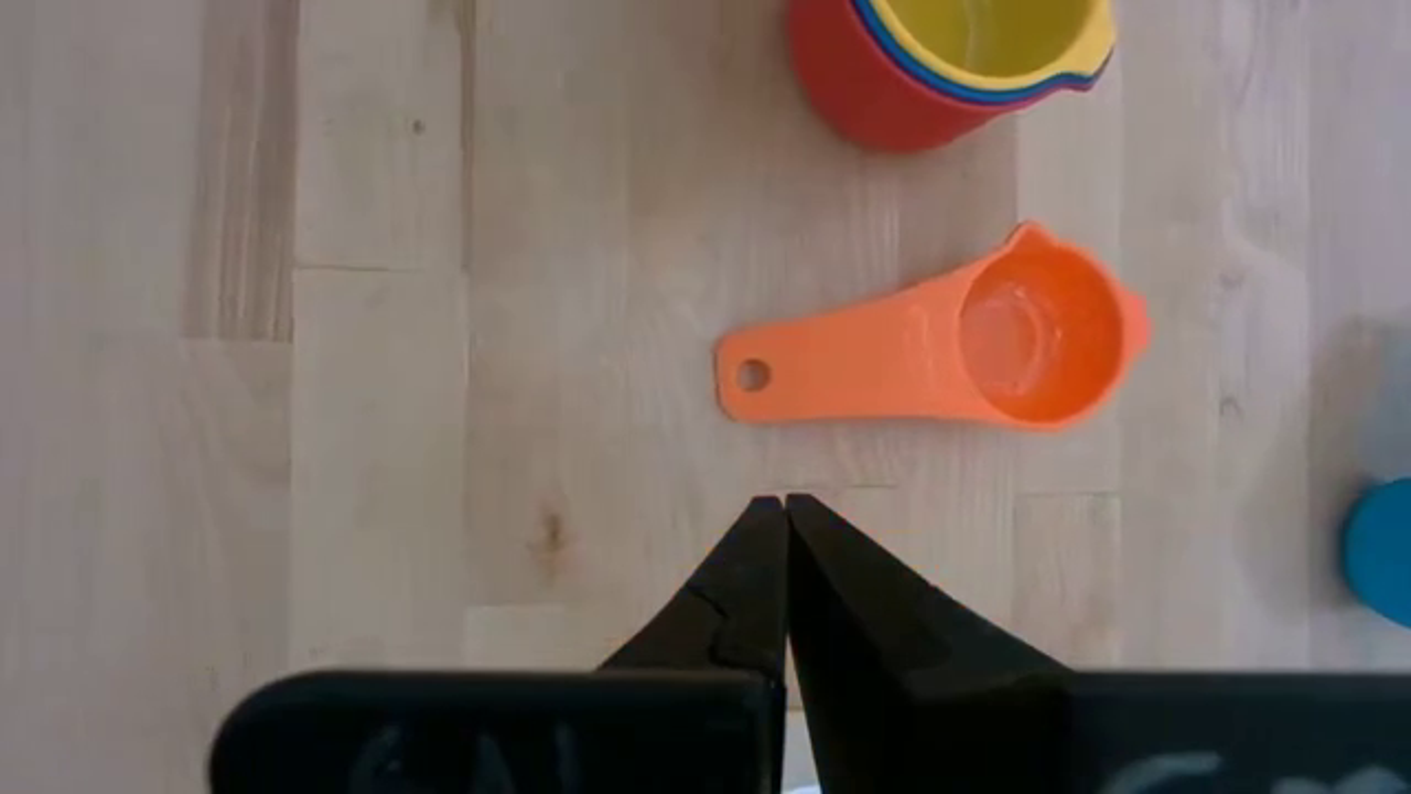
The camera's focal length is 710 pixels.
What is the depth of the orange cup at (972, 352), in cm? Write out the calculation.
Real span ≈ 11.5 cm
Edge pixels: (789, 421), (1130, 293)
Span in pixels = √((1130 − 789)² + (421 − 293)²) = 364 px
Depth = focal length × real span ÷ span in pixels = 710 × 11.5 ÷ 364 = 22.4 cm
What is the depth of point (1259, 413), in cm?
28.1
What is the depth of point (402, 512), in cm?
20.4
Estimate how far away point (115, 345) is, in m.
0.19
